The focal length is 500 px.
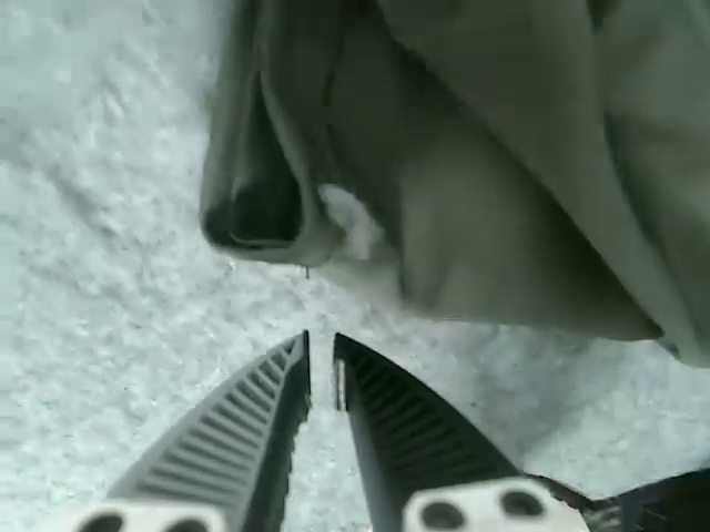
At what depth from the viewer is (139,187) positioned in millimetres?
152

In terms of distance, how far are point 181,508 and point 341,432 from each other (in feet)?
0.542

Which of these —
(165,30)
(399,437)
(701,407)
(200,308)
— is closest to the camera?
(399,437)

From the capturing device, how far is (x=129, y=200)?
154 mm

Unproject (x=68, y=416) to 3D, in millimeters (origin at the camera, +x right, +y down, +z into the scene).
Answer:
(-115, 64, 212)

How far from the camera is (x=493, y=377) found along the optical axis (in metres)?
0.215

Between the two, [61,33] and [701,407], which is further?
[701,407]

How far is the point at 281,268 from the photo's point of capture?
0.555 feet

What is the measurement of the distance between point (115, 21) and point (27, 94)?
32 mm

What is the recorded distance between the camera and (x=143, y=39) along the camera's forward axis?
12.8 cm

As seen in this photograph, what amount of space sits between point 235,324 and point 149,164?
6.6 cm

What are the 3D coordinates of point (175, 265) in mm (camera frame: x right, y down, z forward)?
(-56, 1, 169)

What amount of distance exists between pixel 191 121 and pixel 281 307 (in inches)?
2.78

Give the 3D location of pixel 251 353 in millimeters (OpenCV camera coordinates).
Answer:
(-35, 35, 195)

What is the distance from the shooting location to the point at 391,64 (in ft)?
0.447

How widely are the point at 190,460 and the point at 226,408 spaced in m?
0.015

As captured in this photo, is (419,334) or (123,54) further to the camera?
(419,334)

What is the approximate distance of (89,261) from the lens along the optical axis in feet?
0.541

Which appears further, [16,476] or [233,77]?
[16,476]

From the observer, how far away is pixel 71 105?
0.136 m

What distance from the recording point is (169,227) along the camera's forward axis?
6.32 inches

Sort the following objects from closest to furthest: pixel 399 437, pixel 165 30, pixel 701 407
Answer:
pixel 399 437
pixel 165 30
pixel 701 407
